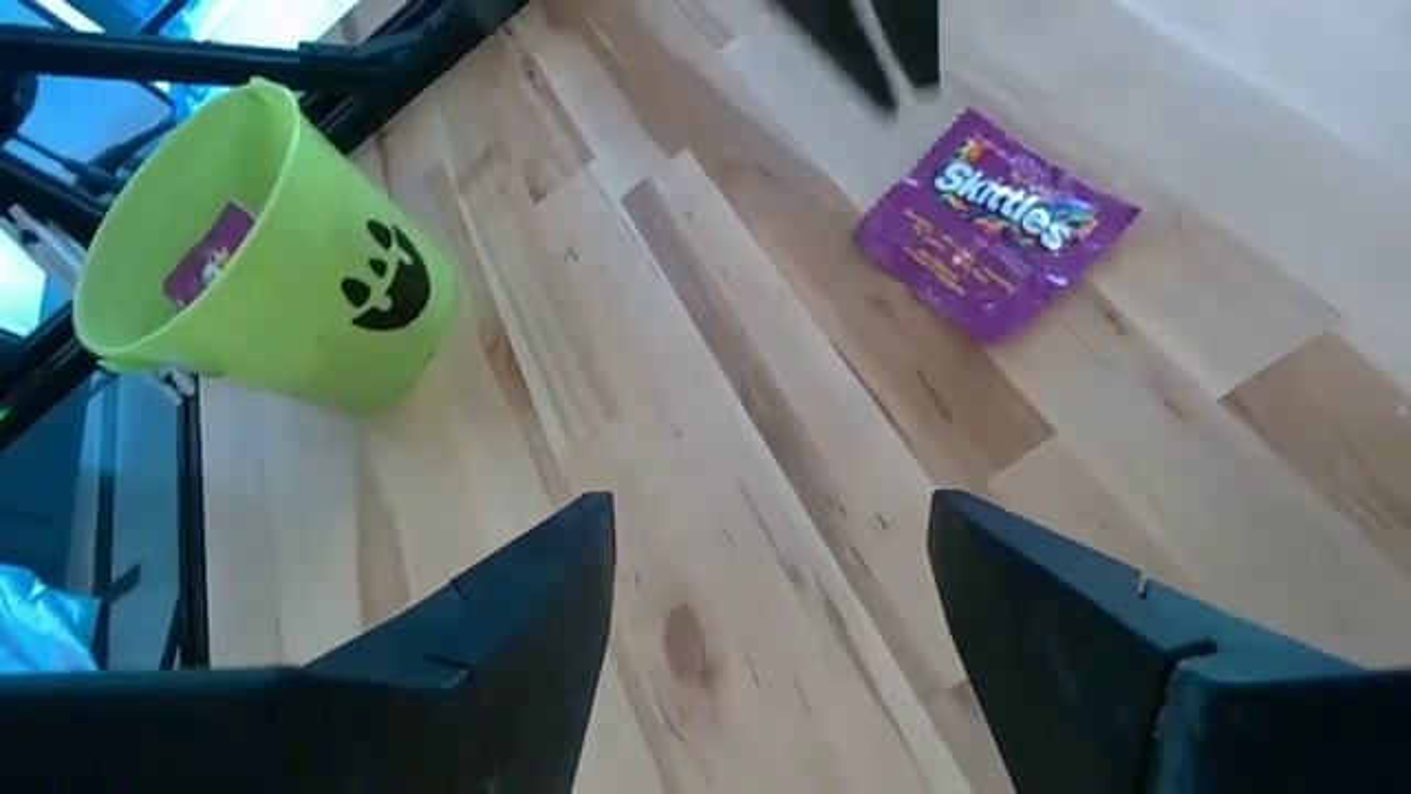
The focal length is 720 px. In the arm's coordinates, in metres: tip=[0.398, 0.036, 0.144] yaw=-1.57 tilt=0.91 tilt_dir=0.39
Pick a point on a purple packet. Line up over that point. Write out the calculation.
Purple packet: at (986, 230)
Spot straight below the gripper: (957, 641)
Gap right in the picture ≈ 0.033 m
Gap up in the picture ≈ 0.149 m
Picture right, in the arm's axes = (cos(yaw), sin(yaw)) = (cos(-1.57), sin(-1.57)) = (0.001, -1.000)
Picture up, in the arm's axes = (-sin(yaw), cos(yaw)) = (1.000, 0.001)
Move = gap right × picture right + gap up × picture up = 0.033 × (0.001, -1.000) + 0.149 × (1.000, 0.001) = (0.149, -0.033) m
New position = tip + move = (0.398, 0.036) + (0.149, -0.033) = (0.547, 0.003) m
Distance to move = √(0.149² + (-0.033)²) = 0.153 m
Lined up to begin with (within 0.02 m)? 0.153 ≥ 0.02, so no
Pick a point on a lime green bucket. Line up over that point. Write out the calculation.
Lime green bucket: at (316, 323)
Spot straight below the gripper: (957, 641)
Gap right in the picture ≈ -0.256 m
Gap up in the picture ≈ 0.146 m
Picture right, in the arm's axes = (cos(yaw), sin(yaw)) = (cos(-1.57), sin(-1.57)) = (0.001, -1.000)
Picture up, in the arm's axes = (-sin(yaw), cos(yaw)) = (1.000, 0.001)
Move = gap right × picture right + gap up × picture up = -0.256 × (0.001, -1.000) + 0.146 × (1.000, 0.001) = (0.146, 0.256) m
New position = tip + move = (0.398, 0.036) + (0.146, 0.256) = (0.544, 0.292) m
Distance to move = √(0.146² + 0.256²) = 0.295 m
Lined up to begin with (within 0.02 m)? 0.295 ≥ 0.02, so no
